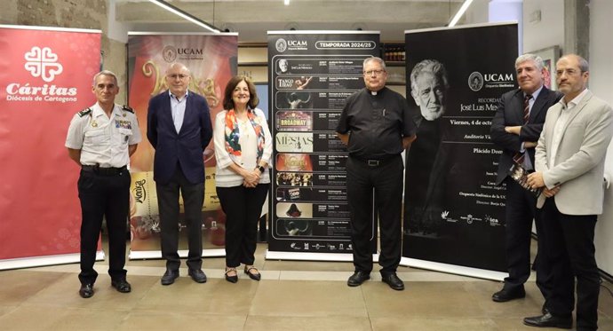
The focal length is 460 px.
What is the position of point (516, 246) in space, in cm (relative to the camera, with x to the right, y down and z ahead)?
(154, 59, 338)

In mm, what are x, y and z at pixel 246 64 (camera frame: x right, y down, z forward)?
(-1098, -1854, 8445)

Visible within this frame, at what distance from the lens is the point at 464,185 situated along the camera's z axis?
12.9ft

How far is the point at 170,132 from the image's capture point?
3705 mm

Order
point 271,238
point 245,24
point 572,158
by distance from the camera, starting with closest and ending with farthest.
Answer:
point 572,158, point 271,238, point 245,24

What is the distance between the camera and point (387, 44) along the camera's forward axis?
8.37 meters

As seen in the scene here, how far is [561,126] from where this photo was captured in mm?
2775

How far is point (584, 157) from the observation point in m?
2.61

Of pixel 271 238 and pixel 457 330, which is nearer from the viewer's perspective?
pixel 457 330

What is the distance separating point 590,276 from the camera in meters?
2.71

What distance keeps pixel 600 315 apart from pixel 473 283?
92 cm

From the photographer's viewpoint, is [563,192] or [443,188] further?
[443,188]

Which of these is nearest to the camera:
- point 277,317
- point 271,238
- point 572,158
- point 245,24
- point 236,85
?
point 572,158

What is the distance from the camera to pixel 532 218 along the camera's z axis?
3348mm

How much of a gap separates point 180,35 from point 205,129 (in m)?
1.19

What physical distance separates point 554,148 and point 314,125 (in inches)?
86.9

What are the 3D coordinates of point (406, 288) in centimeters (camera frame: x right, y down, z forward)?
(80, 99, 371)

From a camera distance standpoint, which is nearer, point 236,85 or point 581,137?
point 581,137

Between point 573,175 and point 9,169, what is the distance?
174 inches

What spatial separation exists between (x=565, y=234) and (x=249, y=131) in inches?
92.9

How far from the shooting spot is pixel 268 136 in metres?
3.91

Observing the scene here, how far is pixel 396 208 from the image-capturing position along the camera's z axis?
3748 mm

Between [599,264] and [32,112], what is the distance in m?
5.20
